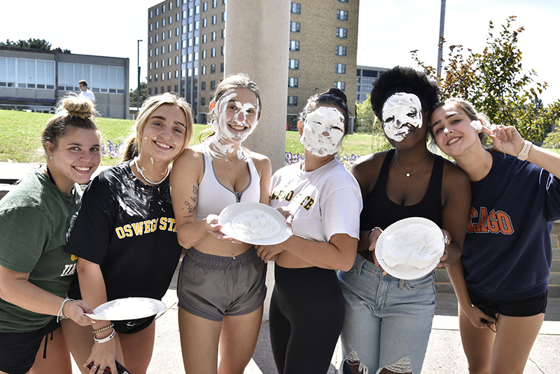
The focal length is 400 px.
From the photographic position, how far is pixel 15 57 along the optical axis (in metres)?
40.0

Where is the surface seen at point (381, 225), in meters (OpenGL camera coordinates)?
(0.61, -0.23, -2.42)

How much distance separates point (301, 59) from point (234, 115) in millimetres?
55785

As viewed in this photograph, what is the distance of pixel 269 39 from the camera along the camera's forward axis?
13.4ft

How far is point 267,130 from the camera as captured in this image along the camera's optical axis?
4254 mm

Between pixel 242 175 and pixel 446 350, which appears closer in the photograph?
pixel 242 175

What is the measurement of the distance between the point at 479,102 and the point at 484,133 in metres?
4.52

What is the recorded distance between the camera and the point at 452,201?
2334 mm

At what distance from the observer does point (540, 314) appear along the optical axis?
8.21ft

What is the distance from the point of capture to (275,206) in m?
2.48

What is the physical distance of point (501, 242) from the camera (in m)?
2.48

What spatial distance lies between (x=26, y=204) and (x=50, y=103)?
47604 millimetres

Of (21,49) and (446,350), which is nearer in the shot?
(446,350)

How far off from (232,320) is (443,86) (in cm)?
588

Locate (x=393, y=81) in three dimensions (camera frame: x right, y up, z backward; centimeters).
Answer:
(76, 71, -271)

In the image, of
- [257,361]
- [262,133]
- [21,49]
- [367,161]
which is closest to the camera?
[367,161]

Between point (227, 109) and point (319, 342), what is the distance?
4.84 ft

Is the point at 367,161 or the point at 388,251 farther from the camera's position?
the point at 367,161

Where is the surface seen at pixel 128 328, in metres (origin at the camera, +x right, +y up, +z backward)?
(-0.94, -0.88, -2.48)

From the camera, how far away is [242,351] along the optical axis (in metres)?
2.49

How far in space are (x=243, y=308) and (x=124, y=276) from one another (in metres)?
0.71

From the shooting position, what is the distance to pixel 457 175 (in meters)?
2.38

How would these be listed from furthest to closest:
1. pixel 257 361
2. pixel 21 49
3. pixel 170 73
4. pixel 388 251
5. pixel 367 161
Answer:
1. pixel 170 73
2. pixel 21 49
3. pixel 257 361
4. pixel 367 161
5. pixel 388 251
